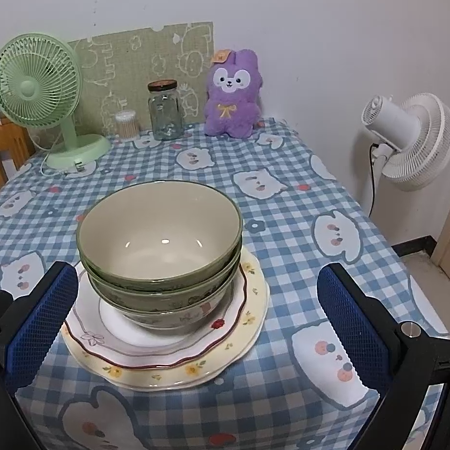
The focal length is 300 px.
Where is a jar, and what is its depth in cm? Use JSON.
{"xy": [162, 102], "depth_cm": 67.7}
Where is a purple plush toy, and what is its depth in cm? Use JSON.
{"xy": [232, 111], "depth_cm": 67.6}
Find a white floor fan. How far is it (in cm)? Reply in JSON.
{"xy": [415, 131], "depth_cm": 62.4}
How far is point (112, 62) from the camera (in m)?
0.716
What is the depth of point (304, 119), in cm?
82.1
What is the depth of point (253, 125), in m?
0.706
